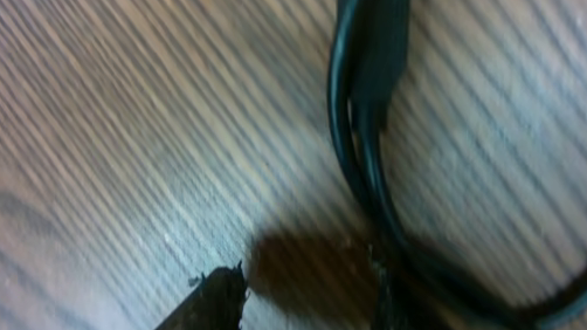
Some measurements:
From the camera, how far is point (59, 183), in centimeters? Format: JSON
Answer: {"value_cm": 11.7}
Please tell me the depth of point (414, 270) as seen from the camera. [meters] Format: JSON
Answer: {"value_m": 0.095}
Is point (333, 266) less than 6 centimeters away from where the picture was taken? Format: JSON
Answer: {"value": false}
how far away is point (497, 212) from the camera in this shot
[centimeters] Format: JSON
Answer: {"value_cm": 8.9}
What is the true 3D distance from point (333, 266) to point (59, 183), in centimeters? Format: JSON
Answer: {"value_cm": 8.5}
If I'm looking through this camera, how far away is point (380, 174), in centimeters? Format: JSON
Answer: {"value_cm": 9.2}
